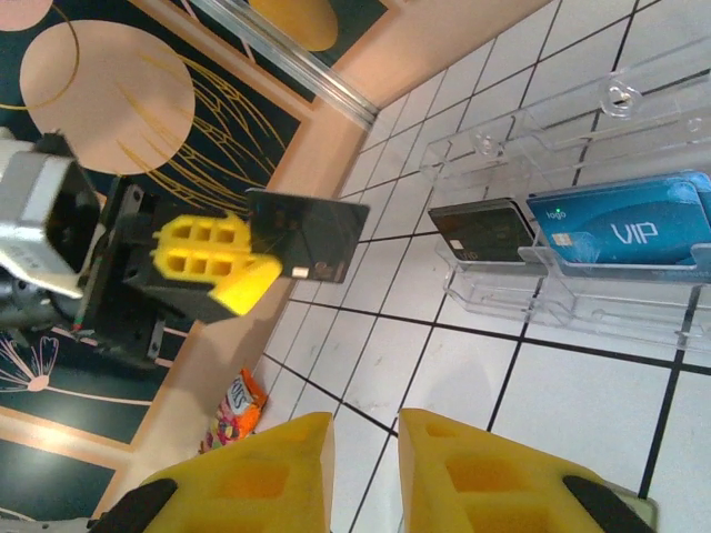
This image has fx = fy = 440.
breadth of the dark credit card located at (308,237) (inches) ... 2.0
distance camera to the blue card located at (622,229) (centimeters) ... 21.7
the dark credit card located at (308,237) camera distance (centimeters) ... 21.1
